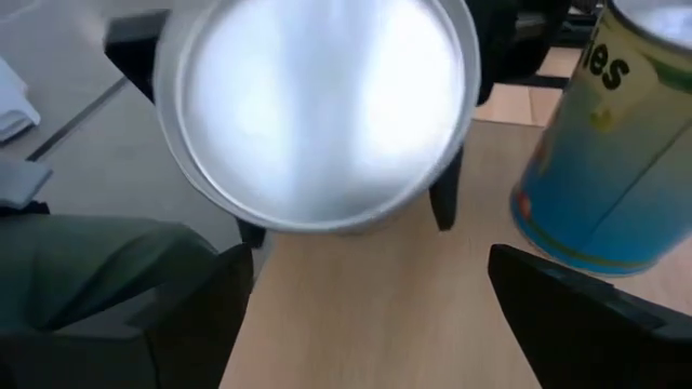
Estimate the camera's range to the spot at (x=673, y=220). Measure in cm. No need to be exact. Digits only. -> 12
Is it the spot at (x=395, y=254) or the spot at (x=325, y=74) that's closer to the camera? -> spot at (x=325, y=74)
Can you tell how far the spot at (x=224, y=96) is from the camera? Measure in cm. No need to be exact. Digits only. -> 8
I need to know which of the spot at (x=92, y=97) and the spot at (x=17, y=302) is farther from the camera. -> spot at (x=92, y=97)
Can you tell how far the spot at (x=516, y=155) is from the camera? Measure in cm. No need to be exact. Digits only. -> 21
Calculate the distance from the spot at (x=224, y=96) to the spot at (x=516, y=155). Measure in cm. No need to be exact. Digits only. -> 18
